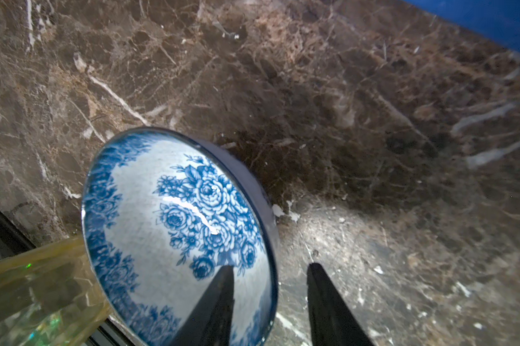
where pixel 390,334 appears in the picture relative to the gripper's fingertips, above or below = below
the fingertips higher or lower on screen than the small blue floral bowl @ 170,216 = lower
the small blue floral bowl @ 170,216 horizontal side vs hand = left
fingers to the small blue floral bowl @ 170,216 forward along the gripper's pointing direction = 5 cm
